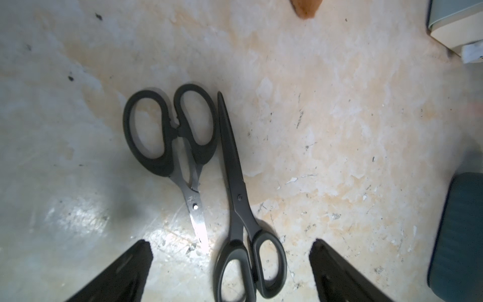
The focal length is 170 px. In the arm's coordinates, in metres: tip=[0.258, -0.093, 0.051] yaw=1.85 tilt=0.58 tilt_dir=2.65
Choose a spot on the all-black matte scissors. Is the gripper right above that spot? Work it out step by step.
All-black matte scissors: at (234, 251)
Going straight down, the gripper lands at: (213, 217)
Error right in the image: about 0.014 m
Error up in the image: about -0.025 m
Image right, in the arm's axes = (cos(yaw), sin(yaw)) = (cos(1.85), sin(1.85)) = (-0.276, 0.961)
Image up, in the arm's axes = (-sin(yaw), cos(yaw)) = (-0.961, -0.276)
Move = error right * image right + error up * image up = 0.014 * (-0.276, 0.961) + (-0.025) * (-0.961, -0.276) = (0.020, 0.020) m
Target = tip + move = (0.258, -0.093) + (0.020, 0.020) = (0.278, -0.073) m
Length of the move = sqrt(0.020^2 + 0.020^2) = 0.028 m
Lined up (within 0.02 m)? 0.028 >= 0.02, so no
